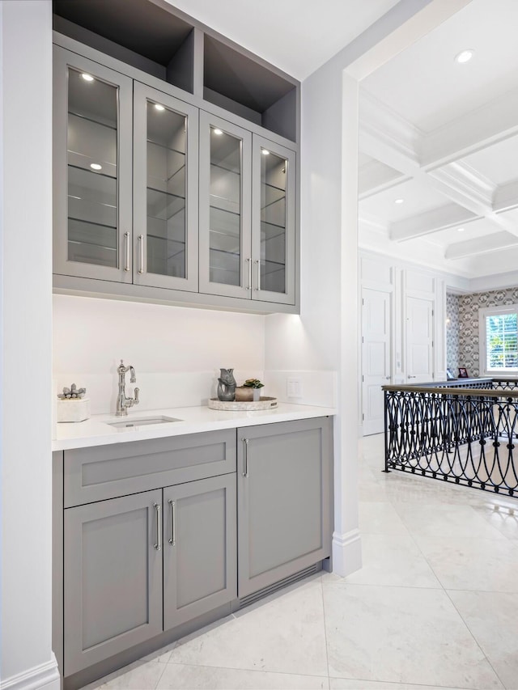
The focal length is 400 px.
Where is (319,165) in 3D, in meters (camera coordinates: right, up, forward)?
(0.34, 1.02, 2.29)

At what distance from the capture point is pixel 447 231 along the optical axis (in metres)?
6.12

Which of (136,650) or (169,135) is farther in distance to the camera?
(169,135)

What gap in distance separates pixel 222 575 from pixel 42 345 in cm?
120

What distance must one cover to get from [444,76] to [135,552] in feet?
11.0

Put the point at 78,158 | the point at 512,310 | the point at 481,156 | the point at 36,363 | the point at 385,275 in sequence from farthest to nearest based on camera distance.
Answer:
the point at 512,310
the point at 385,275
the point at 481,156
the point at 78,158
the point at 36,363

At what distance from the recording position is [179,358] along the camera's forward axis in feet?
7.45

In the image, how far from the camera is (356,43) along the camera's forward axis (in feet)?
6.72

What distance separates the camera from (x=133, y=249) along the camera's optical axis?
174 centimetres

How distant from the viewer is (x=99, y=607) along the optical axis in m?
1.39

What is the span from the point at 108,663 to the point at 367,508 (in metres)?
2.15

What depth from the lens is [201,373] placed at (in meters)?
2.35

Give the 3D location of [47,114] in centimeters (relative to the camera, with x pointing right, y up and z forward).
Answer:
(-70, 76, 133)

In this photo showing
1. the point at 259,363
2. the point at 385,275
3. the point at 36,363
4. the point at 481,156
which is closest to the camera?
the point at 36,363

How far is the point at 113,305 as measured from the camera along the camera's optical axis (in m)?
2.04

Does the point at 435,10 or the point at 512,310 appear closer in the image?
the point at 435,10

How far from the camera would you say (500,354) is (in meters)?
7.85

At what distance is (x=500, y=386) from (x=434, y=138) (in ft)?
15.6

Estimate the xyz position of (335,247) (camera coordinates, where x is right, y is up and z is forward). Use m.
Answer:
(0.41, 0.53, 2.17)

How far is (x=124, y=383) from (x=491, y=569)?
2214 millimetres

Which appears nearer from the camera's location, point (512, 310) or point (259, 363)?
point (259, 363)

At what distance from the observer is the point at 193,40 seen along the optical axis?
1.93 m

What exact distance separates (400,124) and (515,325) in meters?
5.89
